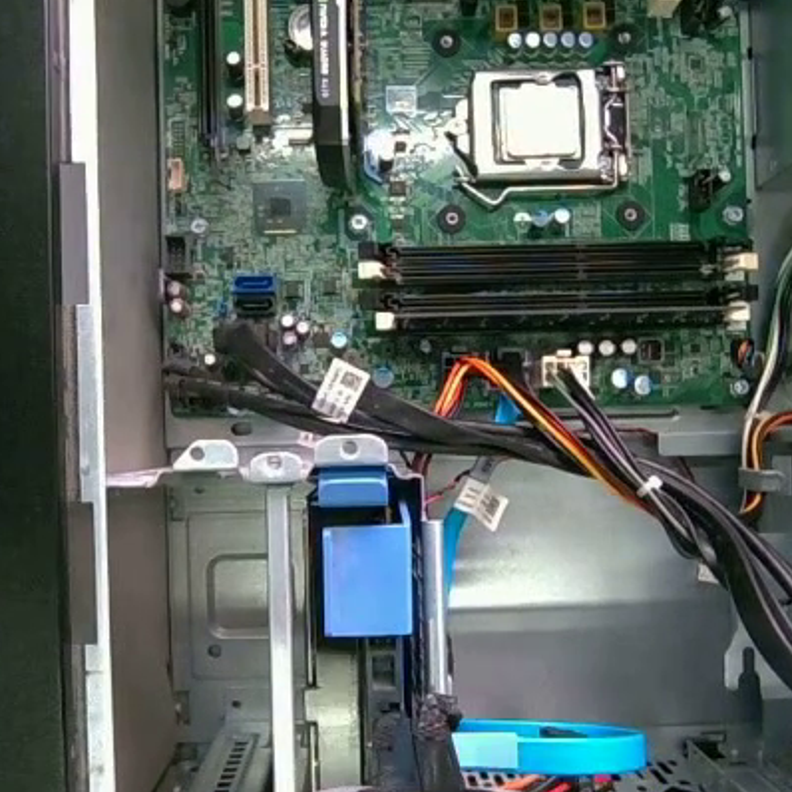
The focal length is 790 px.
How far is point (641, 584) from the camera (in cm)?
34.5
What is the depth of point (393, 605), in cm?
18.7
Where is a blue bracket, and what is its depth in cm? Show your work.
Pixel: (548, 749)
Opposite edges: (550, 723), (550, 775)
Size in pixels = 775 - 723 = 52 px
Actual size ≈ 1.4 cm
Depth = focal length * actual size / size in pixels = 790 * 1.4 / 52 = 21.3 cm
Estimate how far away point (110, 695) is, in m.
0.18
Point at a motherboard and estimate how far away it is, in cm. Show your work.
Pixel: (436, 158)
Opposite edges: (166, 181), (745, 181)
Size in pixels = 745 - 166 = 579 px
Actual size ≈ 24.3 cm
Depth = focal length * actual size / size in pixels = 790 * 24.3 / 579 = 33.2 cm
